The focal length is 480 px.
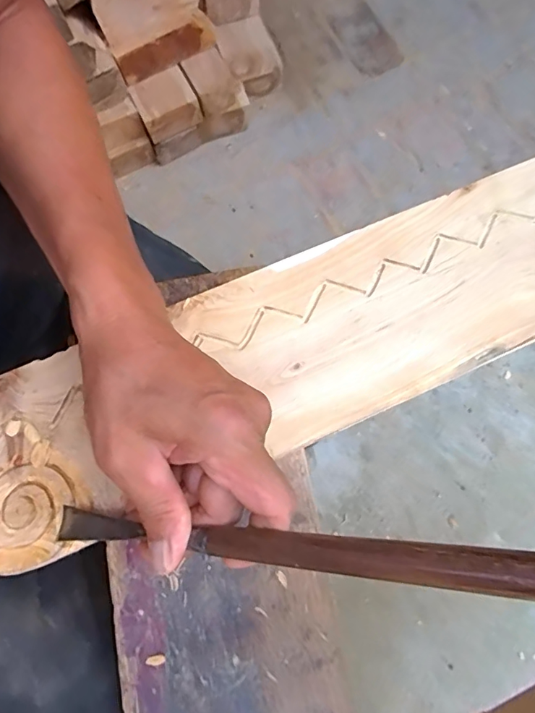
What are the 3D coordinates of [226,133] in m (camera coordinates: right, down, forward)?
(-0.088, -0.483, 1.030)

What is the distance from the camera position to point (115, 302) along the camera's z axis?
0.813ft

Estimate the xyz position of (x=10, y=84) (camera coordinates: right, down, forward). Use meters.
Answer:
(-0.150, -0.159, 0.278)

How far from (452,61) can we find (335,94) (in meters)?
0.27

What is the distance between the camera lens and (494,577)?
18.6 centimetres

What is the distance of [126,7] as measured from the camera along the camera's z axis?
2.681 ft

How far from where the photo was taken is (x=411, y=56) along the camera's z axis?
3.498 feet

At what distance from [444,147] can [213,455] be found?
3.330ft

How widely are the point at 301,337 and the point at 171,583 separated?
0.619ft

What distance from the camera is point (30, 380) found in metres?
0.30

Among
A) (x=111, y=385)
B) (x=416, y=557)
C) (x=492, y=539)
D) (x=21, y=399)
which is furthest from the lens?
(x=492, y=539)

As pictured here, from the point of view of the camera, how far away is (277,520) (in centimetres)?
23.0

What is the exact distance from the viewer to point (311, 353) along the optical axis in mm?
304

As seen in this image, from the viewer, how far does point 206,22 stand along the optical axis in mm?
879

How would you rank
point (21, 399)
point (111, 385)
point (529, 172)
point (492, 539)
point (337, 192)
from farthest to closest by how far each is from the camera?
point (337, 192)
point (492, 539)
point (529, 172)
point (21, 399)
point (111, 385)

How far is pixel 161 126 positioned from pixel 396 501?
83.3 centimetres

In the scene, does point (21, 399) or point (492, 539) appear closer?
point (21, 399)

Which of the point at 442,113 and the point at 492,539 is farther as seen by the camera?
the point at 442,113

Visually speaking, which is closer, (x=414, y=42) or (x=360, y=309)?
(x=360, y=309)

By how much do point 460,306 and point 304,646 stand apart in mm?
248

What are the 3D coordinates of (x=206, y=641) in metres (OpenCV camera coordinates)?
(-0.041, 0.191, 0.318)

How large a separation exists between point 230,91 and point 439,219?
0.78 meters

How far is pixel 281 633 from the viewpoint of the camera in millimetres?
319
